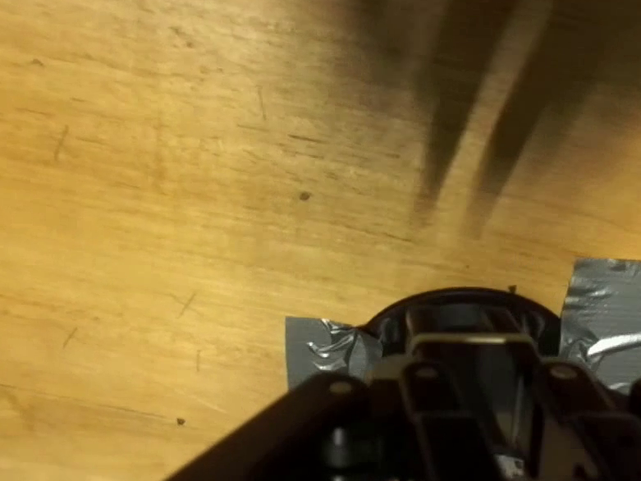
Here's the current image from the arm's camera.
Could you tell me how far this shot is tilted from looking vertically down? Around 39 deg.
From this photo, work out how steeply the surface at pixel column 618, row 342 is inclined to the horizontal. Around 1 deg.
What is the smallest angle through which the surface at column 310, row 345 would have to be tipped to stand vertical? Around 88 deg.
